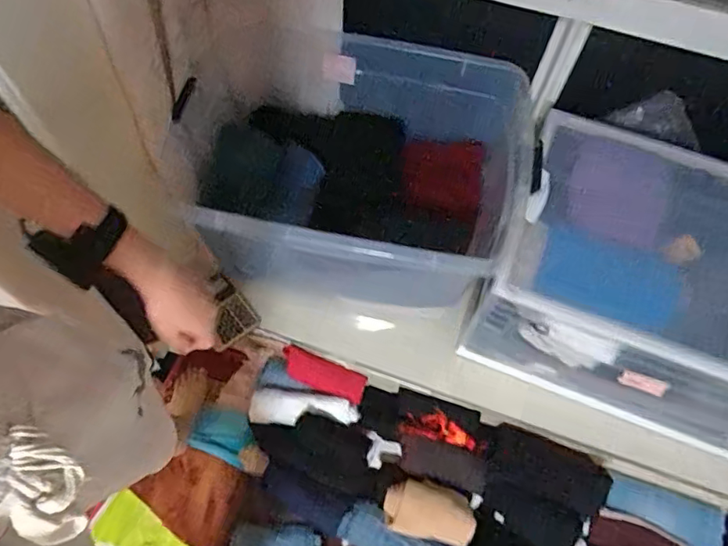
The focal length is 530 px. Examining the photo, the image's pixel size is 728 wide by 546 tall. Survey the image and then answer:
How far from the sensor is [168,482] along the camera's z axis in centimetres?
131.5

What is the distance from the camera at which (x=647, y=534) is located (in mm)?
1182

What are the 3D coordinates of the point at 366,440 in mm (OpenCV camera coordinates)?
(5, 400, 1263)

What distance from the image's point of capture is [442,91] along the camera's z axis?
1.220m

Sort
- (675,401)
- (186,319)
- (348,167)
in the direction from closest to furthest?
(186,319) < (675,401) < (348,167)

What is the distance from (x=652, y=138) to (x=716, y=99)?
0.139m

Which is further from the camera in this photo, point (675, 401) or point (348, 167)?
point (348, 167)

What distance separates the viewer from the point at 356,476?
48.07 inches

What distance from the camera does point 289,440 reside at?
1.279 m

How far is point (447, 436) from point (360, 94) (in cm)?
83.4

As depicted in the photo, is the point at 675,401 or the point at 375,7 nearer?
the point at 675,401

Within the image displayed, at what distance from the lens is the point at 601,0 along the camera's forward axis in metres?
1.001

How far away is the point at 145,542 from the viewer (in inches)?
46.77

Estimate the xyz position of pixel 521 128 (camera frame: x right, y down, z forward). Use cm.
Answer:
(35.4, -32.3, 119.2)

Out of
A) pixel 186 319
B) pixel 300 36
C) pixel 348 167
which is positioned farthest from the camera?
pixel 348 167

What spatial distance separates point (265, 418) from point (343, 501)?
26.2 centimetres

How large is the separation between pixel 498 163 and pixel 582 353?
1.616 feet

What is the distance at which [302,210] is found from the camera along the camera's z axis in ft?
4.354

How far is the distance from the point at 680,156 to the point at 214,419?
124.7 cm

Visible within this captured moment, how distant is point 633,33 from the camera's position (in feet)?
3.472

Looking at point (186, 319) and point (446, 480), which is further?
point (446, 480)

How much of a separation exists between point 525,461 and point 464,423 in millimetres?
155

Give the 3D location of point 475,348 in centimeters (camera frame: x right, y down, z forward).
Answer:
(25.5, 17.4, 122.2)
